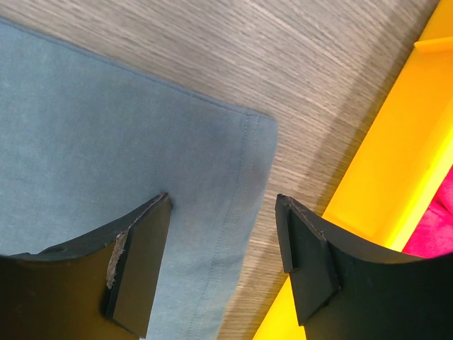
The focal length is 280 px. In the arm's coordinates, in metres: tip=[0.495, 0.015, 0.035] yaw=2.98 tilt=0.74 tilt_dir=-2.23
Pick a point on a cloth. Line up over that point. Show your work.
Cloth: at (100, 136)
Going straight down, the gripper lands at: (212, 194)
Offset right in the image ≈ -0.058 m
Offset up in the image ≈ 0.036 m
Image right, in the arm's axes = (cos(yaw), sin(yaw)) = (cos(2.98), sin(2.98)) = (-0.987, 0.161)
Image up, in the arm's axes = (-sin(yaw), cos(yaw)) = (-0.161, -0.987)
Move = offset right * image right + offset up * image up = -0.058 * (-0.987, 0.161) + 0.036 * (-0.161, -0.987) = (0.051, -0.045) m
New position = tip + move = (0.495, 0.015) + (0.051, -0.045) = (0.546, -0.030) m
Distance to move = sqrt(0.051^2 + (-0.045)^2) = 0.068 m
Already lined up (within 0.02 m)? 0.068 >= 0.02, so no
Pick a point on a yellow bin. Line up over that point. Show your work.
Yellow bin: at (400, 166)
Going straight down, the gripper lands at: (212, 194)
Offset right in the image ≈ 0.097 m
Offset up in the image ≈ 0.019 m
Image right, in the arm's axes = (cos(yaw), sin(yaw)) = (cos(2.98), sin(2.98)) = (-0.987, 0.161)
Image up, in the arm's axes = (-sin(yaw), cos(yaw)) = (-0.161, -0.987)
Move = offset right * image right + offset up * image up = 0.097 * (-0.987, 0.161) + 0.019 * (-0.161, -0.987) = (-0.099, -0.003) m
New position = tip + move = (0.495, 0.015) + (-0.099, -0.003) = (0.396, 0.012) m
Distance to move = sqrt((-0.099)^2 + (-0.003)^2) = 0.099 m
Already lined up (within 0.02 m)? 0.099 >= 0.02, so no
